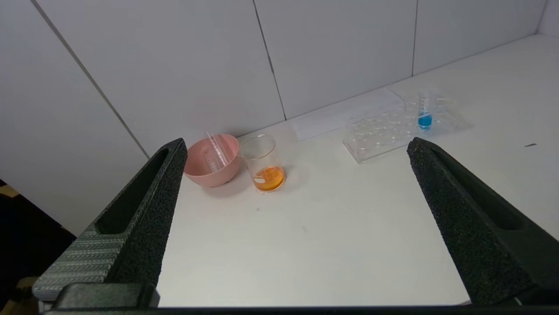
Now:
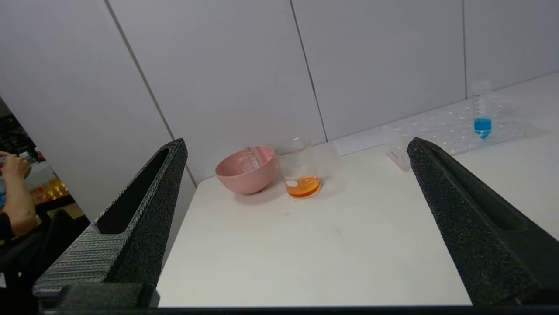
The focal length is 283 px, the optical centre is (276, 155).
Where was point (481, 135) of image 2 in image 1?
[423, 130]
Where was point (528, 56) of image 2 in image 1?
[466, 37]
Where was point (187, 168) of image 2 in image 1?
[144, 153]
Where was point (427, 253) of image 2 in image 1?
[377, 250]
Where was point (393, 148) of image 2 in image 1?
[349, 140]
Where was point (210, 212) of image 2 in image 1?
[181, 207]
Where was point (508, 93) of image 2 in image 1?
[447, 77]
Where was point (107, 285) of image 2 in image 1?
on the gripper
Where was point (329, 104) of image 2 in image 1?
[287, 85]
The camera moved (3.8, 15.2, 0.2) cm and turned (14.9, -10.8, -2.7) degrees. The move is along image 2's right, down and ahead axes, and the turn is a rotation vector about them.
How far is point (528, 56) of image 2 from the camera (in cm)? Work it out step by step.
In image 1: (466, 37)
Lens distortion: small
With the camera's turn undone = (466, 37) rotated by (-14.9, 10.8, 2.7) degrees = (541, 116)
Shift in y = 116 - 56 = 60 px
Pixels from centre = 116 - 155 = -39 px
Depth = (focal length * move down - pixels from centre * move ahead) / shift = (283 * 15.2 - (-39) * 0.2) / 60 = (4301.6 - (-7.8)) / 60 = 4309.4 / 60 = 71.8 cm
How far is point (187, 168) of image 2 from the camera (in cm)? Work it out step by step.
In image 1: (144, 153)
Lens distortion: small
With the camera's turn undone = (144, 153) rotated by (-14.9, 10.8, 2.7) degrees = (200, 221)
Shift in y = 221 - 168 = 53 px
Pixels from centre = 221 - 155 = 66 px
Depth = (focal length * move down - pixels from centre * move ahead) / shift = (283 * 15.2 - 66 * 0.2) / 53 = (4301.6 - 13.2) / 53 = 4288.4 / 53 = 80.9 cm
